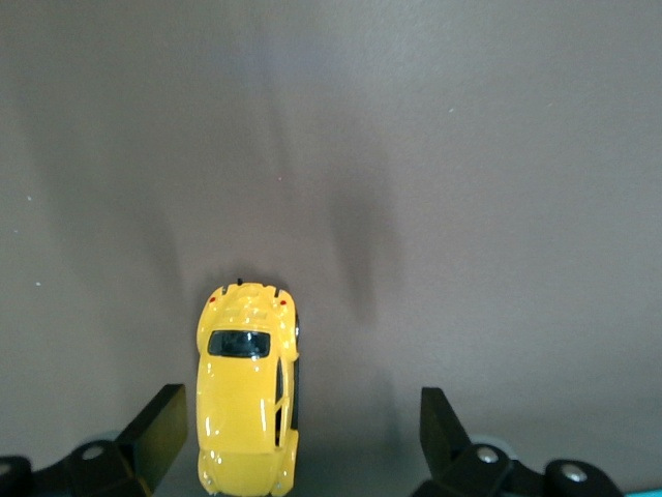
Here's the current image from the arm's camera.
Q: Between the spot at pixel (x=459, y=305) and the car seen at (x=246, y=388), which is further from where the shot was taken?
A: The spot at pixel (x=459, y=305).
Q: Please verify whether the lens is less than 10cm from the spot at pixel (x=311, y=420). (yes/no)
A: No.
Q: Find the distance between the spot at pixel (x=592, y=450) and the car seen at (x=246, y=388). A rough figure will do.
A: 18cm.
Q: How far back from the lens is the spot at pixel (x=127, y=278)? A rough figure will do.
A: 20cm.
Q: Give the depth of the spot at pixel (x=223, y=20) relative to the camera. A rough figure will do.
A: 18cm.
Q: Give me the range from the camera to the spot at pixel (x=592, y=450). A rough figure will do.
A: 20cm.
